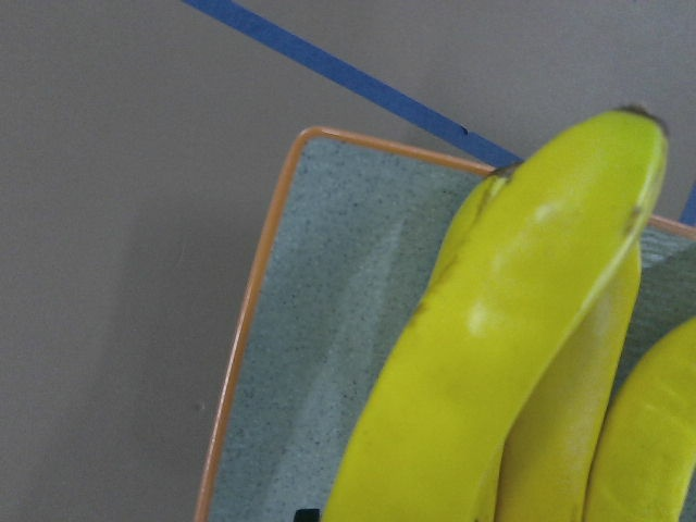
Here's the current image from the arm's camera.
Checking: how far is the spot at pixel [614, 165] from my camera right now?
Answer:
I'd estimate 124 millimeters.
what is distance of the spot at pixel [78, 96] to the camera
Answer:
Depth: 206 millimeters.
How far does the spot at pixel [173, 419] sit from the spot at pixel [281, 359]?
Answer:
Roughly 81 millimeters in a straight line.
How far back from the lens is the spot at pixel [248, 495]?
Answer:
Maybe 173 millimeters.
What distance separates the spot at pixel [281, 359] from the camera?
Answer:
About 173 millimeters.
